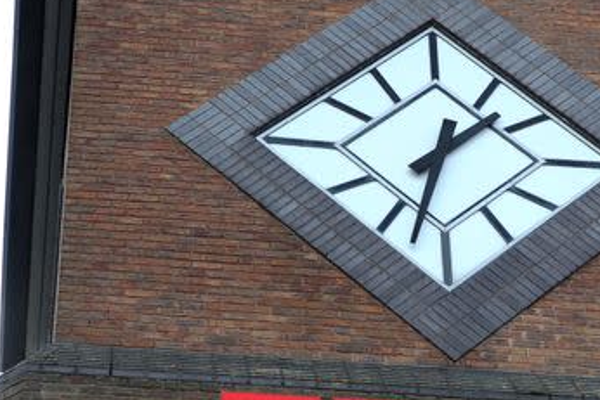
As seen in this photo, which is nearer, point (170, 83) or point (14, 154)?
point (170, 83)

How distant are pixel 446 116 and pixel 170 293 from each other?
8.76 ft

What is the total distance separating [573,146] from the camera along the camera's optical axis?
15.8 metres

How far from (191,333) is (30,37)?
4.49m

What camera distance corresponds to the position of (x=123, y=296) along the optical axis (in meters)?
14.3

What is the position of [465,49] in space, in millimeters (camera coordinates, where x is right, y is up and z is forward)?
(1216, 1110, 16361)

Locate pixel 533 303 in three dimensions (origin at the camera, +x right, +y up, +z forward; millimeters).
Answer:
(1532, -684, 14595)

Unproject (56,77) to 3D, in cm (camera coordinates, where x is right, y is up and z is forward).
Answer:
(-195, 99, 1809)

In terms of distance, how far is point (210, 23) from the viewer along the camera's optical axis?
16.2m

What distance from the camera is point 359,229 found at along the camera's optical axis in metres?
14.9

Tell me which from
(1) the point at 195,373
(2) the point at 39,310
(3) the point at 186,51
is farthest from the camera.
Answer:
(2) the point at 39,310

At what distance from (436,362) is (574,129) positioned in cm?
255

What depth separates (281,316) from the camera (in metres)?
14.3

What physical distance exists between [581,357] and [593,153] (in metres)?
1.98

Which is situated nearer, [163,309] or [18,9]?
[163,309]

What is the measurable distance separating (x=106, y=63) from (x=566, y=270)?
3592mm

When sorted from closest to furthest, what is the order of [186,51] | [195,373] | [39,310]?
[195,373], [186,51], [39,310]

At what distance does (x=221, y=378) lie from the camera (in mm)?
13533

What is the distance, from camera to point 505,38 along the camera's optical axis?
647 inches

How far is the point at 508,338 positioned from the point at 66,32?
204 inches

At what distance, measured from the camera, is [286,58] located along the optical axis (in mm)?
16016

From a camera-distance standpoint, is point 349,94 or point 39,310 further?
point 39,310

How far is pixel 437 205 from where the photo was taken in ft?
49.9
